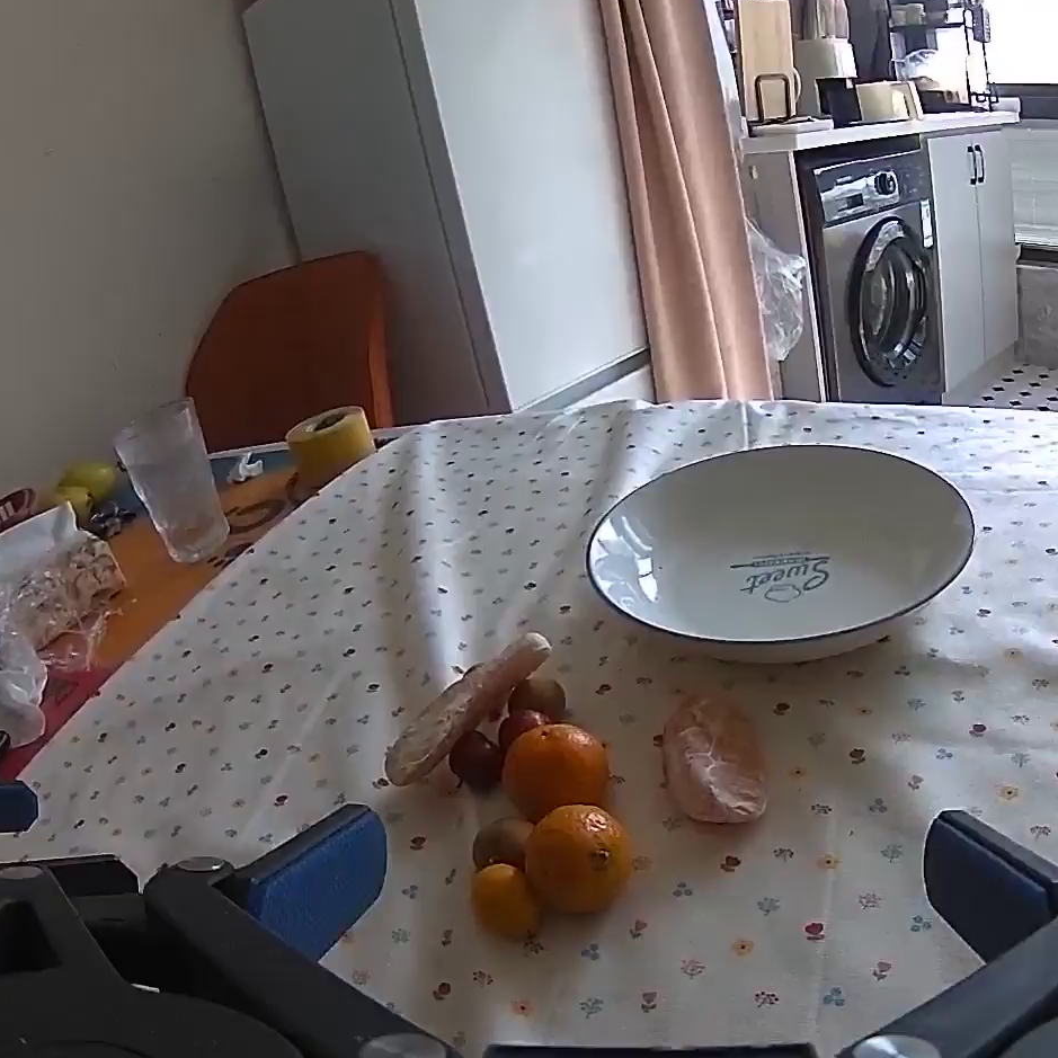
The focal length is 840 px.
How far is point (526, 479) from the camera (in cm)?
64.1
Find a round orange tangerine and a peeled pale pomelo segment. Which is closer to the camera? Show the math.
Round orange tangerine: pixel (578, 856), depth ≈ 28.8 cm
Peeled pale pomelo segment: pixel (469, 708), depth ≈ 35.9 cm
Comparison: 28.8 < 35.9
Answer: round orange tangerine
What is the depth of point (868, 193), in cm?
177.9
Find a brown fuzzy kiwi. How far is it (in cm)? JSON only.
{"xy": [503, 839], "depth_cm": 30.9}
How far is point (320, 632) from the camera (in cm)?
50.0
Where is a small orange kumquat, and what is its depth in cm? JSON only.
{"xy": [505, 899], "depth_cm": 29.0}
